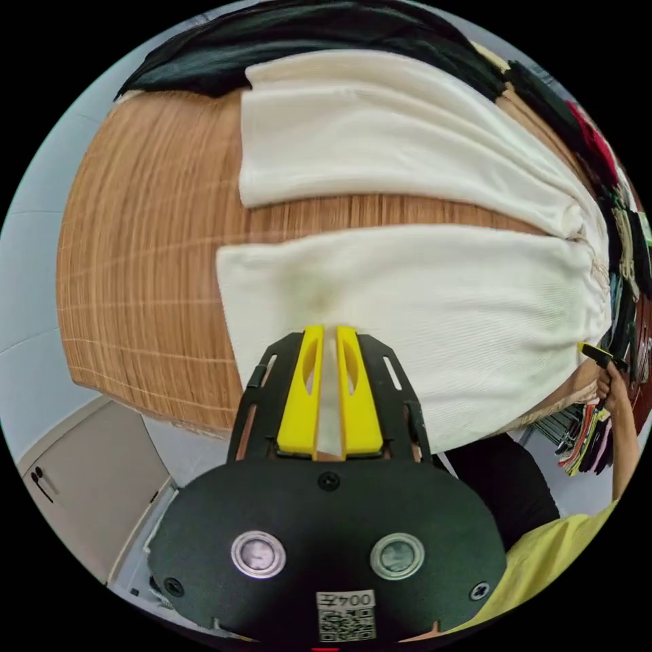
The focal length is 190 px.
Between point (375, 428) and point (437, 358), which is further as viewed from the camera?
point (437, 358)

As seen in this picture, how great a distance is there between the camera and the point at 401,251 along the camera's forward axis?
15.6cm

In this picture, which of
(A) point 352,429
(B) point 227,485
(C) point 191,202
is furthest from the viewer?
(C) point 191,202

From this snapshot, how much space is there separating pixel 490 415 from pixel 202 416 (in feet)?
1.32

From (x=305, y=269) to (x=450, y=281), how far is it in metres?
0.14

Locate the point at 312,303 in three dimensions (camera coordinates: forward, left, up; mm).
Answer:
(172, 15, 26)

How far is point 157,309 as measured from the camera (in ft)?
0.58

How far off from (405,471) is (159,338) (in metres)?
0.28

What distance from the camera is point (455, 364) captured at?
0.598 feet

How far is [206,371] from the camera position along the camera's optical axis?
0.19 meters

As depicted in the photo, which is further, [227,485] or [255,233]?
[255,233]

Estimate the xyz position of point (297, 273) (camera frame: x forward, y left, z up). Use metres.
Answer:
(0.164, 0.028, 0.053)

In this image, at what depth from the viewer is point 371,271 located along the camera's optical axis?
0.534ft

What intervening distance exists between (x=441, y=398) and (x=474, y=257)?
0.519ft

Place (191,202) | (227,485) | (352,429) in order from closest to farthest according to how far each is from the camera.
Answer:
(227,485), (352,429), (191,202)

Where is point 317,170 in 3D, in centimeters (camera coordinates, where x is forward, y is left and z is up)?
(14.2, 1.0, 15.3)

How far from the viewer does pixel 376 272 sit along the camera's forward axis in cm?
16.3

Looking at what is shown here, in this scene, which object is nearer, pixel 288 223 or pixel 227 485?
pixel 227 485

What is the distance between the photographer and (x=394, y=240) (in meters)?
0.15

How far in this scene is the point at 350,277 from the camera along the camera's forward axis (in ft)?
0.54

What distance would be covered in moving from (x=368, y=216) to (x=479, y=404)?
0.26 metres

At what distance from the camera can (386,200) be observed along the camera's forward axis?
0.16 meters

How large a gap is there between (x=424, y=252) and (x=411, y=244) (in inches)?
0.63
